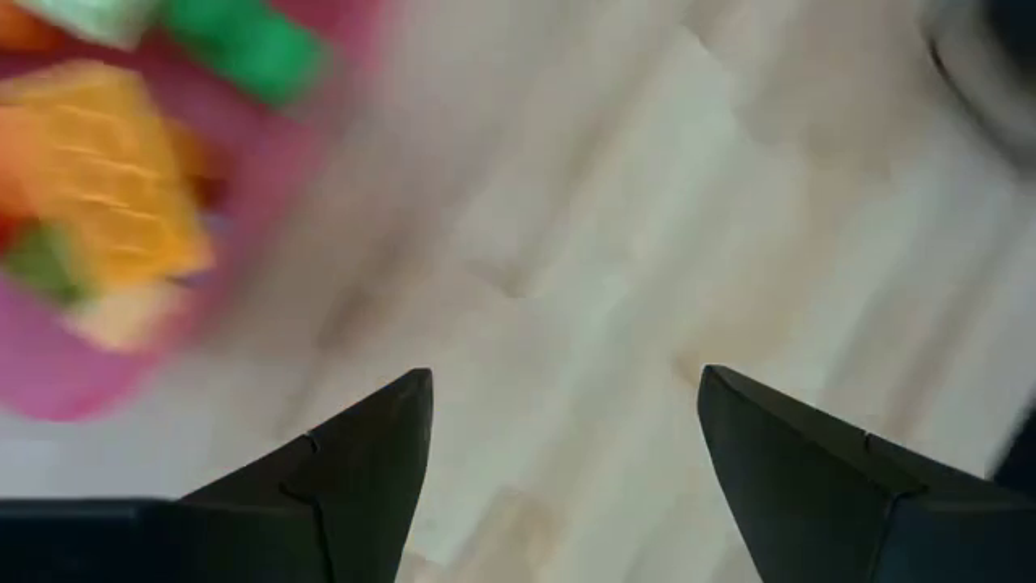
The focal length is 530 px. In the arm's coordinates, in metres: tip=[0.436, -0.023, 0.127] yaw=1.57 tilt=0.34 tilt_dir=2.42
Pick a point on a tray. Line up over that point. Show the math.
Tray: at (67, 365)
Spot straight below the gripper: (477, 308)
Offset right in the picture ≈ -0.144 m
Offset up in the picture ≈ -0.009 m
Picture right, in the arm's axes = (cos(yaw), sin(yaw)) = (cos(1.57), sin(1.57)) = (0.001, 1.000)
Picture up, in the arm's axes = (-sin(yaw), cos(yaw)) = (-1.000, 0.001)
Move = offset right · picture right + offset up · picture up = -0.144 · (0.001, 1.000) + (-0.009) · (-1.000, 0.001) = (0.009, -0.144) m
Target = tip + move = (0.436, -0.023) + (0.009, -0.144) = (0.445, -0.167) m
Distance to move = √(0.009² + (-0.144)²) = 0.144 m
Lined up before moving (within 0.02 m)? 0.144 ≥ 0.02, so no
